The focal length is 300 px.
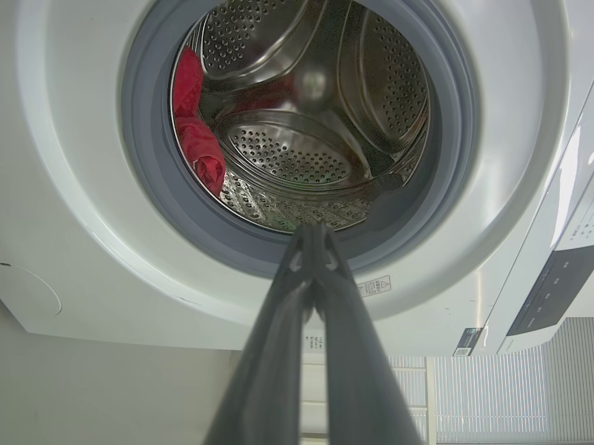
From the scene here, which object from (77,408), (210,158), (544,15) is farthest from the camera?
(77,408)

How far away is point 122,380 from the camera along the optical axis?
0.789 m

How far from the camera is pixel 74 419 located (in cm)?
63.6

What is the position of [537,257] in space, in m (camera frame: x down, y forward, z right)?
(0.041, 0.332, 0.279)

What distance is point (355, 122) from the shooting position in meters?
0.661

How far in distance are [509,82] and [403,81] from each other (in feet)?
1.227

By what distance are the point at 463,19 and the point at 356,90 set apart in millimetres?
404

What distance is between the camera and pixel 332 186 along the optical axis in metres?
0.778

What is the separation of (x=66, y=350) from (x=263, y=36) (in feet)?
2.404

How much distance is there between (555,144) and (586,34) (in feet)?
0.297

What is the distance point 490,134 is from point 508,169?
4.4cm

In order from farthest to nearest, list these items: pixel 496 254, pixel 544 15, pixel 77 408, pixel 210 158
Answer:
1. pixel 77 408
2. pixel 210 158
3. pixel 496 254
4. pixel 544 15

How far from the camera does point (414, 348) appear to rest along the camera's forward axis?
433mm

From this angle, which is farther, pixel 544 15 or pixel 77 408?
pixel 77 408

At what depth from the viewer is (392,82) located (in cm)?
59.4

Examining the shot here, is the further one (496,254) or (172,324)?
(172,324)

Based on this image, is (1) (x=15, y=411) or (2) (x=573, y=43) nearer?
(2) (x=573, y=43)

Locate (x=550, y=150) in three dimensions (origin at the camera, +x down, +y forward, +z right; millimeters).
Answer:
(-67, 260, 234)

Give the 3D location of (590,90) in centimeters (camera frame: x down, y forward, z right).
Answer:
(-11.2, 23.0, 24.9)

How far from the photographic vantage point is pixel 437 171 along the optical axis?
29.6cm

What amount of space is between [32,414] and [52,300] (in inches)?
10.60

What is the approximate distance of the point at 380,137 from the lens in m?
0.673

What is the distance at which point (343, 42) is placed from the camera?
1.851 feet
